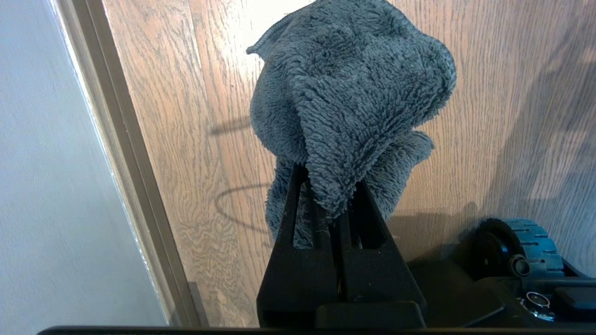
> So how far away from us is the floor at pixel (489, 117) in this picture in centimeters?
46.7 centimeters.
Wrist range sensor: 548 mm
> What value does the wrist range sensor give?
548 mm
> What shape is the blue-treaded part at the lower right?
Round, like a wheel
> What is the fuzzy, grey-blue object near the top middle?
It is a soft, fluffy cloth.
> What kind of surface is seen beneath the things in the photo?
It is a brown surface with a wood grain.
